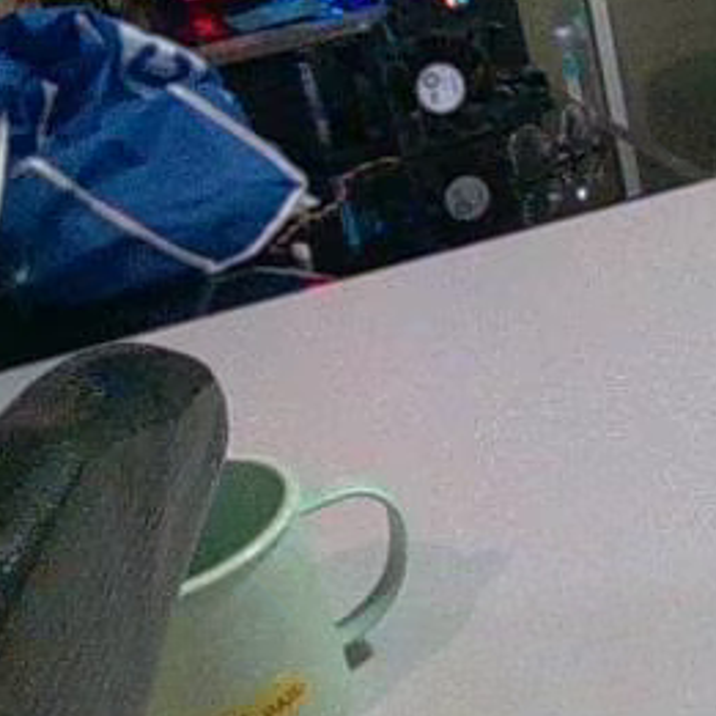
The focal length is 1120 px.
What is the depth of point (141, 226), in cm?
82.4
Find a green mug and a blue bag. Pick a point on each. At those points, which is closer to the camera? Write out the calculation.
Green mug: at (251, 667), depth: about 32.0 cm
Blue bag: at (100, 171), depth: about 82.1 cm
Depths: 32.0 < 82.1
Closer to the camera: green mug
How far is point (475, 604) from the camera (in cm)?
38.9
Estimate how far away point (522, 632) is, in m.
0.37
